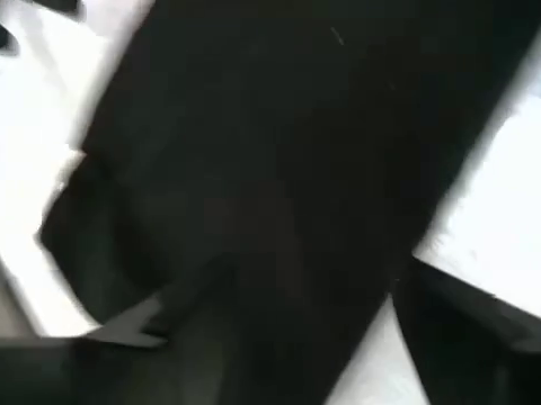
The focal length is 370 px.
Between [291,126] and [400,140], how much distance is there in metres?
0.07

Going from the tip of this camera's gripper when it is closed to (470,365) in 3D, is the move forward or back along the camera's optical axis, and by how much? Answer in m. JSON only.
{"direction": "back", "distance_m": 0.042}

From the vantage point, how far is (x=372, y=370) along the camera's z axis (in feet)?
0.59

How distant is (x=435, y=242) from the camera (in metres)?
0.18

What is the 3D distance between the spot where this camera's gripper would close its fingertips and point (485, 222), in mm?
107

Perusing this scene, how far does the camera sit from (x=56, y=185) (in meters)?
0.34

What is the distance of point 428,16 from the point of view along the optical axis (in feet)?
0.60

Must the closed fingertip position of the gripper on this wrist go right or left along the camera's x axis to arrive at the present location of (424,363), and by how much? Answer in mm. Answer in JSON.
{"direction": "right", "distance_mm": 23}

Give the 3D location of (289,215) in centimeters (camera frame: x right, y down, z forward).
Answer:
(1.1, 0.8, 21.3)

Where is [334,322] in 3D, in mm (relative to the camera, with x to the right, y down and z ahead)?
(34, 63, 192)

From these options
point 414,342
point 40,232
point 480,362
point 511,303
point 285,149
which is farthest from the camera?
point 40,232

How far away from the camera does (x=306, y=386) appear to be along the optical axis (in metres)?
0.19

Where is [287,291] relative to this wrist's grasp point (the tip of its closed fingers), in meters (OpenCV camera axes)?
(-0.003, 0.031, 0.097)

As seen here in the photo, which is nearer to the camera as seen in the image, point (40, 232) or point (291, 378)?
point (291, 378)

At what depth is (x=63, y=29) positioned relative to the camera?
1.235ft

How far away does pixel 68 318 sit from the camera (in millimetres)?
304

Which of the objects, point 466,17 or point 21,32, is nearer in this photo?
point 466,17

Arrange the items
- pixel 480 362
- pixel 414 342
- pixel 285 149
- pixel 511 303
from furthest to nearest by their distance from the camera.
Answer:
1. pixel 285 149
2. pixel 511 303
3. pixel 414 342
4. pixel 480 362

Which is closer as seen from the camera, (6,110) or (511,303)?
(511,303)

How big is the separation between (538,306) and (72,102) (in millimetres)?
383

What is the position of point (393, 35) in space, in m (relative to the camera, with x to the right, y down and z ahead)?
(0.066, -0.090, 0.194)

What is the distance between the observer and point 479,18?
171mm

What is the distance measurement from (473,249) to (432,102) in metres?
0.07

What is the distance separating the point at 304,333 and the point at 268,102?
0.458 ft

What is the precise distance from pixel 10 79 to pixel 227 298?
0.47 metres

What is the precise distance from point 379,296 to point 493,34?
0.14 m

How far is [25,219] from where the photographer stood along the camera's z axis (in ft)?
1.18
